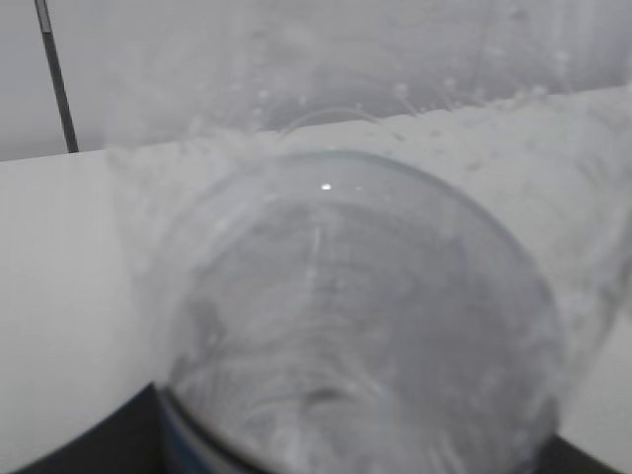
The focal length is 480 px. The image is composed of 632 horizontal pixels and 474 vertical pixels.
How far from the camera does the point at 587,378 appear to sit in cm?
23.5

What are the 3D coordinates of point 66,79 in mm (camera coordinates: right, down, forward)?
(-184, -105, 356)

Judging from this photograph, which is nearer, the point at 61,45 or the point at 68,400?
the point at 68,400

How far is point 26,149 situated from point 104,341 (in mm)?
229

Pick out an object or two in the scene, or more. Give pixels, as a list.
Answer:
- bottle [365,316]

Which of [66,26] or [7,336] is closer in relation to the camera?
[7,336]

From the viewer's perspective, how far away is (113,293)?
0.735ft

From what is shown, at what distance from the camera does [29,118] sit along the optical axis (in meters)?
0.355

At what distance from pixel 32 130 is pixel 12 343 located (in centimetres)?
22.0

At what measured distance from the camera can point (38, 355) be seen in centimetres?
19.0

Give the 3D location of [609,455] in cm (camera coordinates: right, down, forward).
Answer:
(12.0, 9.6, 20.1)

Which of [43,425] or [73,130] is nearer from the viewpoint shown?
[43,425]

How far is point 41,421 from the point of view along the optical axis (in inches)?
6.62

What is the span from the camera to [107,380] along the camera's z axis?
186mm

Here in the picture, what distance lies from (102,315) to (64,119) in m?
0.213

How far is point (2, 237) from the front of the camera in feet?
0.794

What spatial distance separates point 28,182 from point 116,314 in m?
0.125

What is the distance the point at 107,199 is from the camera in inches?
11.20
